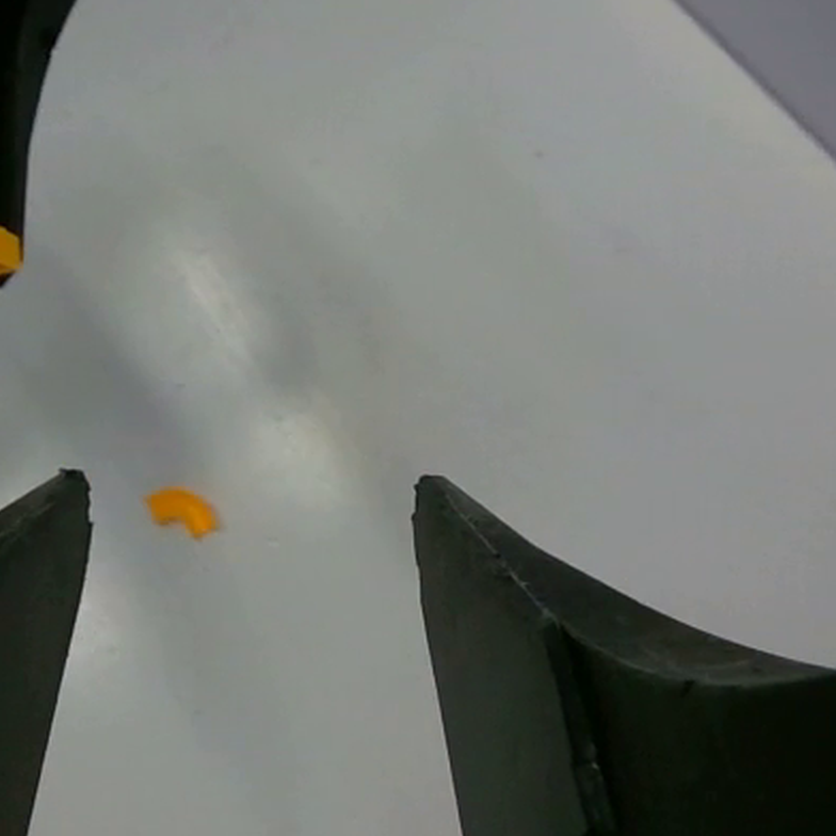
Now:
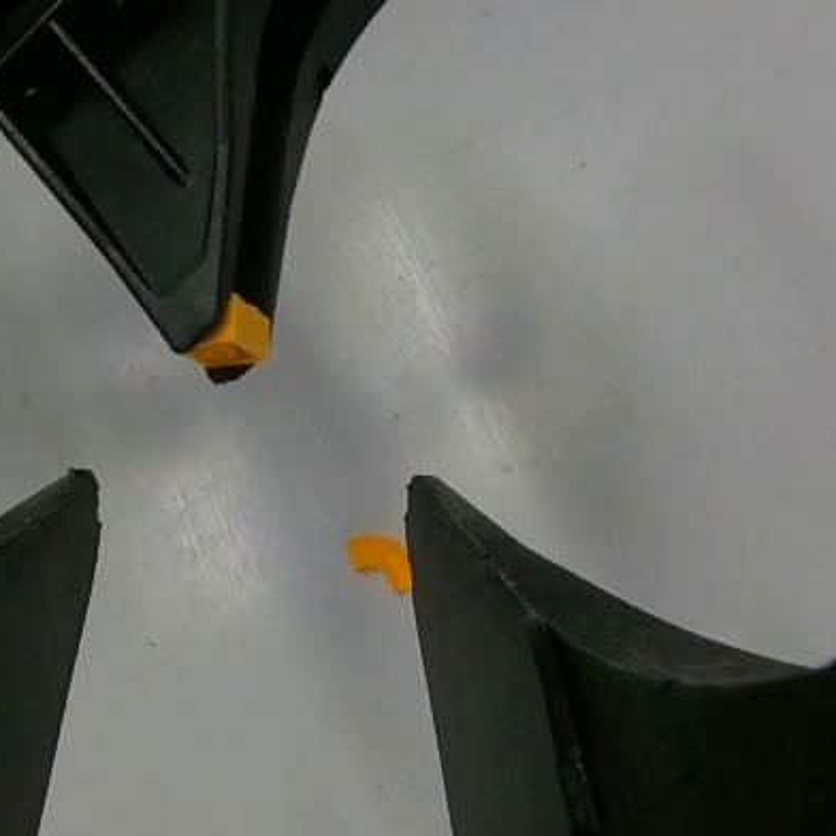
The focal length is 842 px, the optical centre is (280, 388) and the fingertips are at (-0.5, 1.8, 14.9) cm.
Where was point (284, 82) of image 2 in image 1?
[9, 51]
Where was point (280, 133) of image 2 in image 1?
[8, 90]
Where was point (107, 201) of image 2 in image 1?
out of view
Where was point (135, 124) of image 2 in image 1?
out of view
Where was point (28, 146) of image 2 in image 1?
out of view
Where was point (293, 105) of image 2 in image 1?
[18, 66]
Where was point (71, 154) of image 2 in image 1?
out of view
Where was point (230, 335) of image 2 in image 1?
out of view
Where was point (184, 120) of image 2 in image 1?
out of view
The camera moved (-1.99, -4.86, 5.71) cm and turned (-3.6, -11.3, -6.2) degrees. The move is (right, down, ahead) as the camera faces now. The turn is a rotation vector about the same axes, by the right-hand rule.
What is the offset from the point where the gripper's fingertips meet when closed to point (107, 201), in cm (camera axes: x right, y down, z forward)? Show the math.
Match in image 1: out of view, so can't triangulate
Depth ≈ 18.3 cm
Right of the camera = (x − centre x) × depth / focal length = (107 − 280) × 18.3 / 842 = -3.8 cm
Down from the camera = (y − centre y) × depth / focal length = (201 − 388) × 18.3 / 842 = -4.1 cm
From the fingertips = (right, down, depth) − fingertips = (-3.8, -4.1, 18.3) − (-0.5, 1.8, 14.9) = (-3.3, -5.9, 3.4) cm
Would the fingertips close on that exact spot? no
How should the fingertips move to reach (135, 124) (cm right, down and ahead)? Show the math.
Match in image 1: out of view, so can't triangulate
Depth ≈ 18.2 cm
Right of the camera = (x − centre x) × depth / focal length = (135 − 280) × 18.2 / 842 = -3.1 cm
Down from the camera = (y − centre y) × depth / focal length = (124 − 388) × 18.2 / 842 = -5.7 cm
From the fingertips = (right, down, depth) − fingertips = (-3.1, -5.7, 18.2) − (-0.5, 1.8, 14.9) = (-2.6, -7.5, 3.3) cm
Would the fingertips close on that exact spot? no
